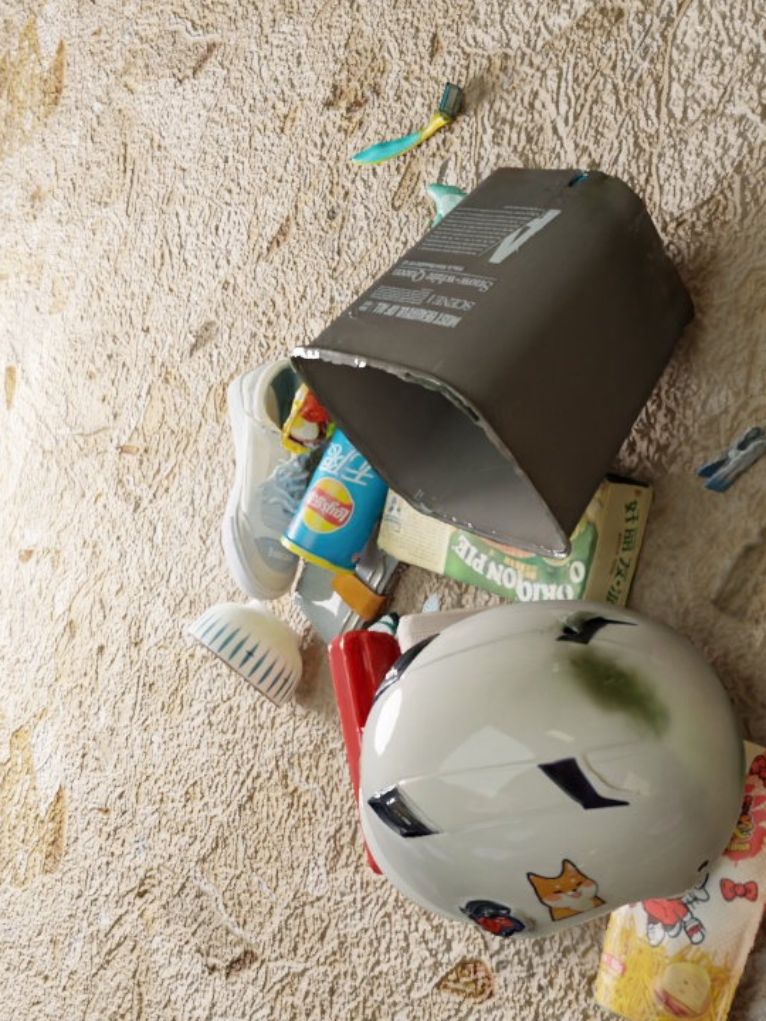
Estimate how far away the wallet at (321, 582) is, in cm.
120.2
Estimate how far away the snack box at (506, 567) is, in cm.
105.3
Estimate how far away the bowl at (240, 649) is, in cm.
123.8
